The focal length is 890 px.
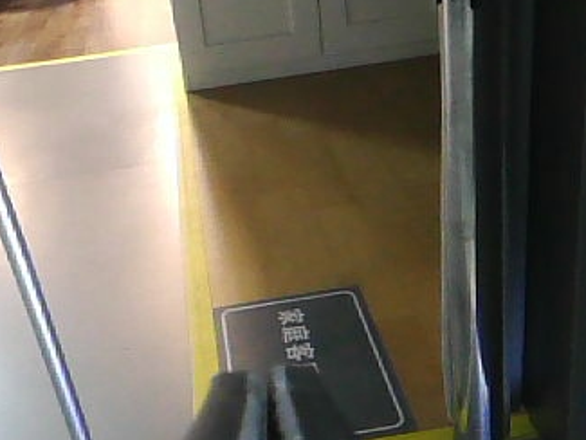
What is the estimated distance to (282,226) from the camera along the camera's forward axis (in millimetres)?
2117

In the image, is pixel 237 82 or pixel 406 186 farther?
pixel 237 82

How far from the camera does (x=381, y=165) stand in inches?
93.43

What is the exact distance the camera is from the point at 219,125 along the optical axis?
106.12 inches

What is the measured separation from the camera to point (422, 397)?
5.043 feet

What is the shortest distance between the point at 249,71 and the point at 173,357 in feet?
5.13

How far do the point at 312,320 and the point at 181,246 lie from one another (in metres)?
0.44

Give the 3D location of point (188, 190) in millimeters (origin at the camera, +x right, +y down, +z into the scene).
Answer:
(-275, -79, 2325)

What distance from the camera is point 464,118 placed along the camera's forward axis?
3.059ft

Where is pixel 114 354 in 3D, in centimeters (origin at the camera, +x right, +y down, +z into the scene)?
(-34.6, 26.1, 171.7)

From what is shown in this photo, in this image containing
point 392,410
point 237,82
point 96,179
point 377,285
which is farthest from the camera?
point 237,82

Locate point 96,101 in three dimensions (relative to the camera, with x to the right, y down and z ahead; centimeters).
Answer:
(-66.7, -40.2, 298.8)

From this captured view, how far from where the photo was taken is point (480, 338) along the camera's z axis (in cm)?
102.8

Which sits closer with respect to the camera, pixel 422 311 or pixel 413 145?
pixel 422 311

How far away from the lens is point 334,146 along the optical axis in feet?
8.18

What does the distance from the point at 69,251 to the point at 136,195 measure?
11.63 inches

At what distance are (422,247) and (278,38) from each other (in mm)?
1283

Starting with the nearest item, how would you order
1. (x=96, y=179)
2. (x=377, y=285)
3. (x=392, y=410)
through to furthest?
(x=392, y=410), (x=377, y=285), (x=96, y=179)

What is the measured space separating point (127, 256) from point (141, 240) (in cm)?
7.7

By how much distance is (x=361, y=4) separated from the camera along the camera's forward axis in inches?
118.96

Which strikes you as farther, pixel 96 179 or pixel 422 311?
pixel 96 179

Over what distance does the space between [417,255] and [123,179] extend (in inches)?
35.38

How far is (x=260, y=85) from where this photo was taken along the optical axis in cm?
296.4
